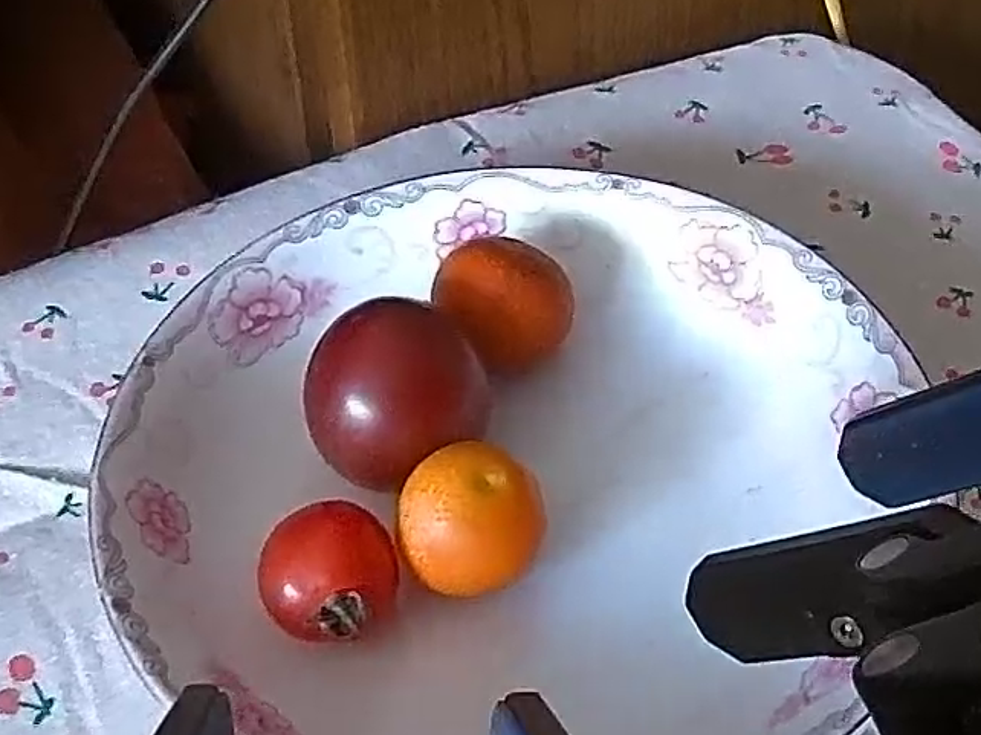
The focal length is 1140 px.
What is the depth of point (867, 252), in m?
0.30
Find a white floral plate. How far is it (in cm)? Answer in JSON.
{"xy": [706, 379], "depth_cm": 26.7}
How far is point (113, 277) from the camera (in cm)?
30.6
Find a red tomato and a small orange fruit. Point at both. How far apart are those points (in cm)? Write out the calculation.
Red tomato: at (324, 560), depth ≈ 22.0 cm
Small orange fruit: at (469, 511), depth ≈ 21.8 cm
Difference across the image ≈ 2.9 cm
Depth difference = 22.0 − 21.8 = 0.2 cm
Total distance = √(difference across the image² + depth difference²) = √(2.9² + 0.2²) = 2.9 cm
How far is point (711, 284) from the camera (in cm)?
27.3
